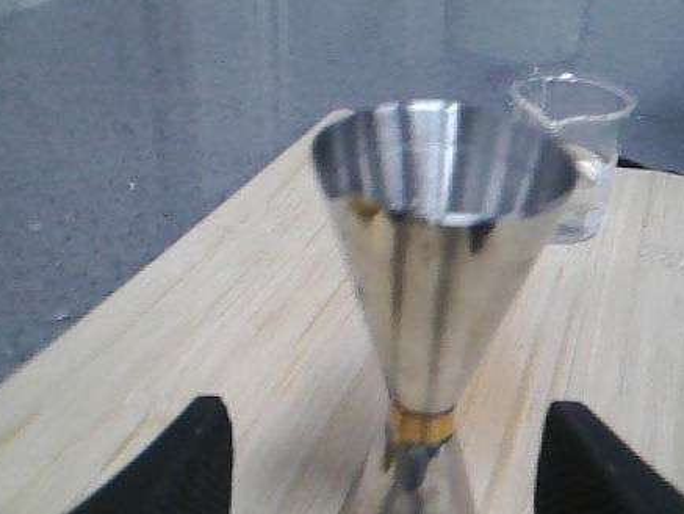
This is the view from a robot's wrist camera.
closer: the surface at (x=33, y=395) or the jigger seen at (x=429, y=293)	the jigger seen at (x=429, y=293)
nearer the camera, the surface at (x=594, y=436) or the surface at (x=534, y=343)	the surface at (x=594, y=436)
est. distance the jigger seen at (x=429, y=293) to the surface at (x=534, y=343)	149 millimeters
